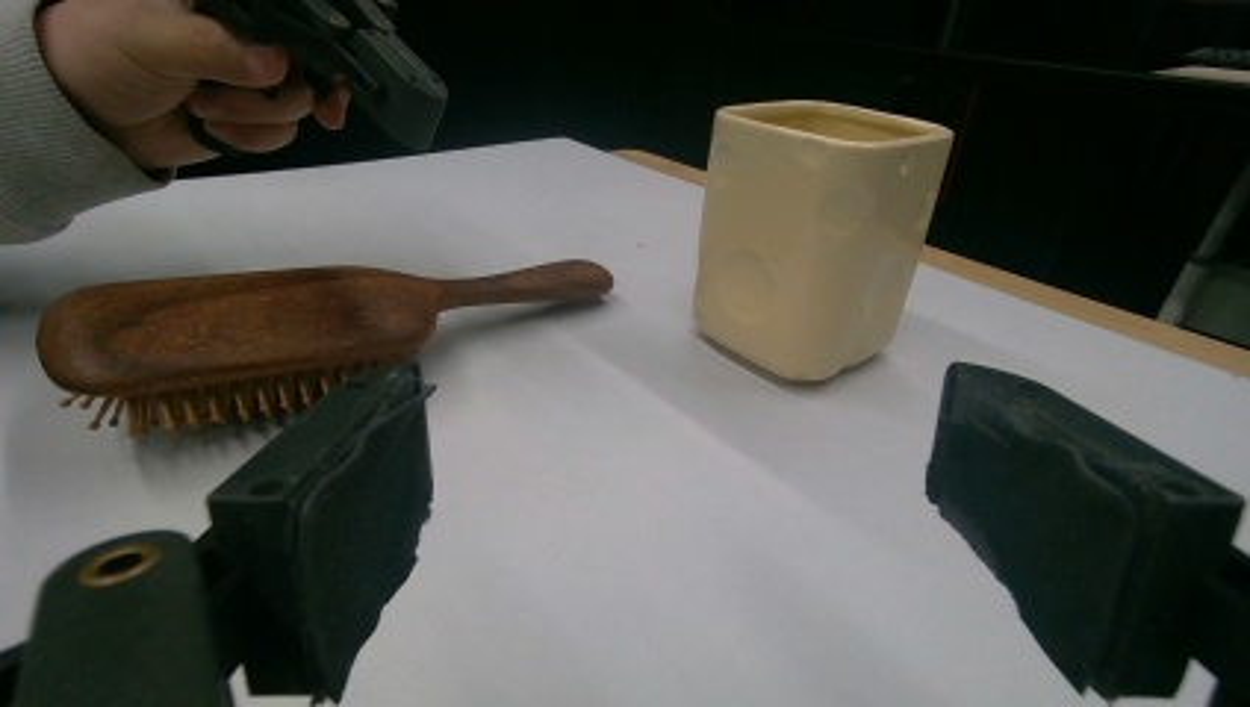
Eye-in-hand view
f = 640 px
What is the distance between the handle @ (561, 281) and the cup @ (826, 169), measured point to point in centimetres? Digits only. 14.5
How much jaw opening does the cup require in centimetres? Digits only. 9.7
Please report the distance between the lens and the handle. I need it in centimetres. Digits only. 33.0
